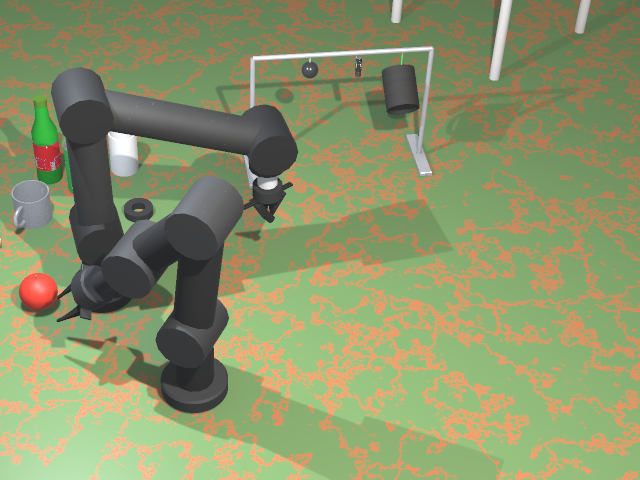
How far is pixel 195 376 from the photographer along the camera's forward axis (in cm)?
237.1

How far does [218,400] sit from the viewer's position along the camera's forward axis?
94.84 inches

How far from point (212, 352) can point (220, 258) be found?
268mm

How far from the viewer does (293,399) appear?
8.012ft

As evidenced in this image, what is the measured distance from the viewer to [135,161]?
2937 millimetres

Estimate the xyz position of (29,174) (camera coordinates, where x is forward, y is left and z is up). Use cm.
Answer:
(293.6, 70.5, 15.9)

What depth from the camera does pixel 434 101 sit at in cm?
324.0

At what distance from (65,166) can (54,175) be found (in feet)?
0.23

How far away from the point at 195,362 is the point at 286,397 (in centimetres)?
23.5

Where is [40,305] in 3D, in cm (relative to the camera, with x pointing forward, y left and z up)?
(255.9, 59.1, -13.9)

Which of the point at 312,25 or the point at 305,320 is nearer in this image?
the point at 305,320

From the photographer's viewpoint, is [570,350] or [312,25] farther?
[312,25]

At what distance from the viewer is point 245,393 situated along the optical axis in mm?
2448

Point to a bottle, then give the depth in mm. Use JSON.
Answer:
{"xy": [45, 143], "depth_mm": 2830}

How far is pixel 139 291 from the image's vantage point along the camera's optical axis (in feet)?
7.40

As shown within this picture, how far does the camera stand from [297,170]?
2.99 m

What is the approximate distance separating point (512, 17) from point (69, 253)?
157.4cm

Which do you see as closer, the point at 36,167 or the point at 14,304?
the point at 14,304
